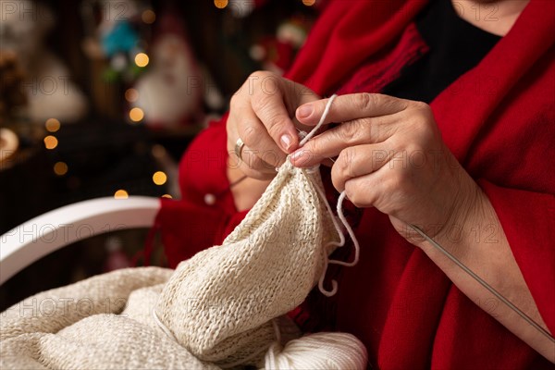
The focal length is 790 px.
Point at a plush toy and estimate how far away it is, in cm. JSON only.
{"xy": [170, 78], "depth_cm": 186.2}
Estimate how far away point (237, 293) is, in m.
0.815
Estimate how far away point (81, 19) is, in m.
1.904
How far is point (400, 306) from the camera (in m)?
0.865
